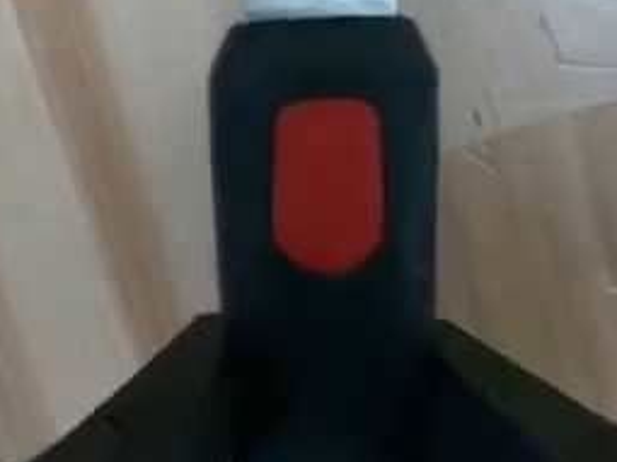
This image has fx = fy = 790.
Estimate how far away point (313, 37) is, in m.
0.087
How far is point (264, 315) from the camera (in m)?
0.091
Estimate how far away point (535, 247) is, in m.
0.107
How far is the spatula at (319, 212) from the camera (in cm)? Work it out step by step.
True size ~ 2.5 cm
Endpoints: (216, 212), (434, 212)
Size in the image = 434 - 216 = 218 px
Distance from the camera = focal length * true size / size in the image = 790 * 2.5 / 218 = 9.1 cm
